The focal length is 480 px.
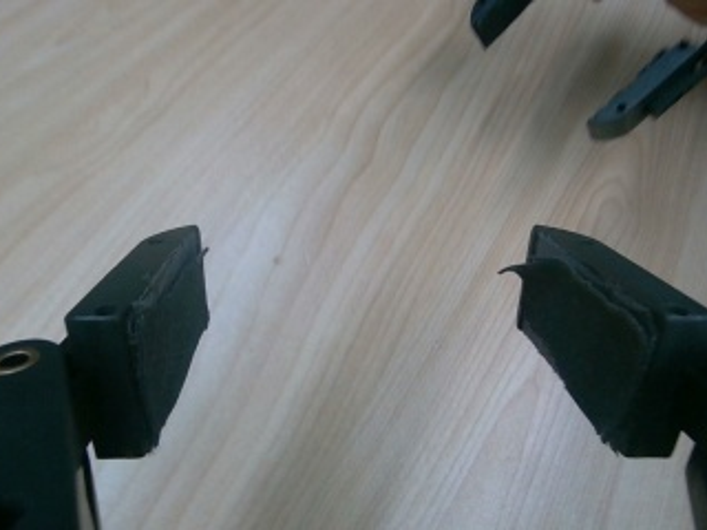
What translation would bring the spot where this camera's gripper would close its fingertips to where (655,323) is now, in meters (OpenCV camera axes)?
(0.040, 0.007, -0.039)

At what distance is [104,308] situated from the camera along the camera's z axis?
0.233 feet

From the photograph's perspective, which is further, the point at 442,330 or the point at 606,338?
the point at 442,330

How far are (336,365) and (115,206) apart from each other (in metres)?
0.123

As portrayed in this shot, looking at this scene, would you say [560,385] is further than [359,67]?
No

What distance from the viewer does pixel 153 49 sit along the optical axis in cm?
26.3

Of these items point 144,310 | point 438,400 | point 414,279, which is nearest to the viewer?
point 144,310

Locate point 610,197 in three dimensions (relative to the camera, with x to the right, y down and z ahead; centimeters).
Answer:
(12.5, -3.3, 23.9)

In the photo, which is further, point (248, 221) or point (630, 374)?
point (248, 221)

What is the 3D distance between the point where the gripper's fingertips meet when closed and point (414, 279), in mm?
97

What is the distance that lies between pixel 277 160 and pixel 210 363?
10.4 cm

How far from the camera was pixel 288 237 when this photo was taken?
21.1 centimetres

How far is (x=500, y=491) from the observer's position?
6.65 inches

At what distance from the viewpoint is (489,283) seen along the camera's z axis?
0.684ft

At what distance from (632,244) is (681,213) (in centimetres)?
3.6

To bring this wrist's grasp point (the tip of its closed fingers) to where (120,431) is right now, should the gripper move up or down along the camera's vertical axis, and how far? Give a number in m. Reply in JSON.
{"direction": "down", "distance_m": 0.025}

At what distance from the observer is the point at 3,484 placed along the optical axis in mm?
48

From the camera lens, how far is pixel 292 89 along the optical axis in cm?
25.7

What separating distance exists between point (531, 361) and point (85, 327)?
0.169m

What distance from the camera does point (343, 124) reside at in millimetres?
247

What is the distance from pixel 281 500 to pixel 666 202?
0.223m

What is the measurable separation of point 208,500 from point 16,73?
240 mm

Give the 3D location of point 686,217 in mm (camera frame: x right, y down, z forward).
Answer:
(159, -23, 237)

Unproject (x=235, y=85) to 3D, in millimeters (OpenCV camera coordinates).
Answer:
(-64, -97, 255)

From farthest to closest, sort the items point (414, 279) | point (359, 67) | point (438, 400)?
point (359, 67) → point (414, 279) → point (438, 400)

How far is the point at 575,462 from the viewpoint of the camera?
6.93 inches

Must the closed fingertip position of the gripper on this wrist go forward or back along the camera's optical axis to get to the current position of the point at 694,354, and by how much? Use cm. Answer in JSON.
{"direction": "back", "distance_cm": 3.9}
